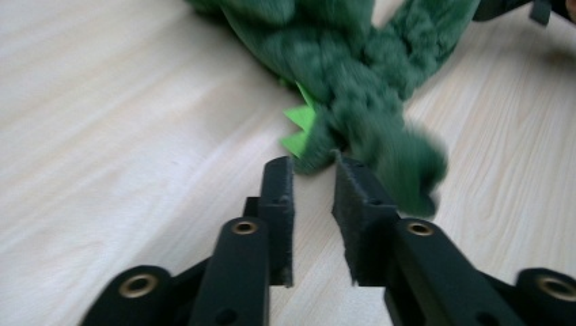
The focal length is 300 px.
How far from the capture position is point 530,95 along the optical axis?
0.844 ft

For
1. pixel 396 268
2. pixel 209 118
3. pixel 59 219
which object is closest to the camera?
pixel 396 268

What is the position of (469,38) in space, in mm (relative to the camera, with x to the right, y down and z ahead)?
(171, -118, 276)

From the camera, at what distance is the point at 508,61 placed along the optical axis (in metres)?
0.273

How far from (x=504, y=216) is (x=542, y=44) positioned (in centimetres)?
22.0

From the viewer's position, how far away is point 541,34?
1.001ft

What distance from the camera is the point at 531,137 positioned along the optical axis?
234 mm

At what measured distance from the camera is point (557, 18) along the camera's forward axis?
326mm

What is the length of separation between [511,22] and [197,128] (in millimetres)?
337

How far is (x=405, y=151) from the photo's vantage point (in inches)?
5.10

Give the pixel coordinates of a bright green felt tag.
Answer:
(307, 121)

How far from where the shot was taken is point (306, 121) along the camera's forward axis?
0.181 m

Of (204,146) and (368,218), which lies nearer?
(368,218)

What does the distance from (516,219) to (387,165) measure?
13.1cm

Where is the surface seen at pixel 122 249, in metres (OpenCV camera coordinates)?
(-0.079, 0.041, 0.140)

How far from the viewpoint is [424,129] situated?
8.41 inches

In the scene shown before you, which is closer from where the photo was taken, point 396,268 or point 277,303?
point 396,268

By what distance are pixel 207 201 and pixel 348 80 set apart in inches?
4.26
